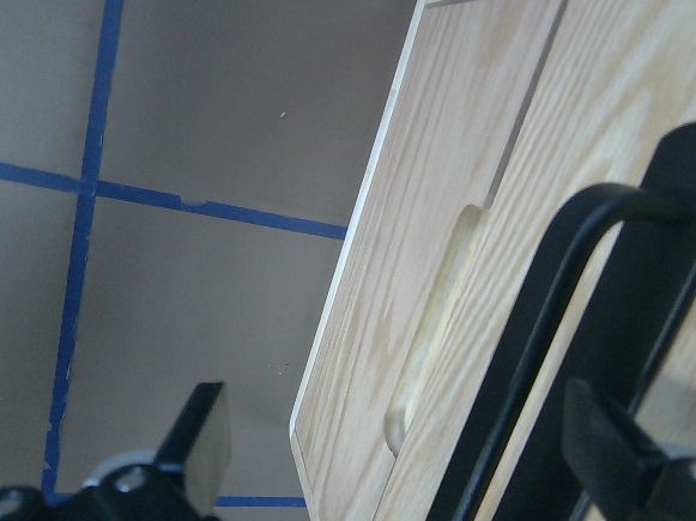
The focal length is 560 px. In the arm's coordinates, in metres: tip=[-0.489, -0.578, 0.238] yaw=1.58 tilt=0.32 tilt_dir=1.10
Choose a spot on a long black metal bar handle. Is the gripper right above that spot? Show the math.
Long black metal bar handle: pixel (503, 371)
Going straight down, the gripper lands at: (279, 202)
Gap right in the picture ≈ 0.024 m
Gap up in the picture ≈ 0.013 m (measured in the arm's xy plane; from this camera angle, the point appears below the landing spot)
Picture right, in the arm's axes = (cos(yaw), sin(yaw)) = (cos(1.58), sin(1.58)) = (-0.009, 1.000)
Picture up, in the arm's axes = (-sin(yaw), cos(yaw)) = (-1.000, -0.009)
Move = gap right × picture right + gap up × picture up = 0.024 × (-0.009, 1.000) + 0.013 × (-1.000, -0.009) = (-0.013, 0.024) m
Target = tip + move = (-0.489, -0.578) + (-0.013, 0.024) = (-0.502, -0.554) m
Distance to move = √((-0.013)² + 0.024²) = 0.027 m
Lined up (within 0.02 m)? 0.027 ≥ 0.02, so no
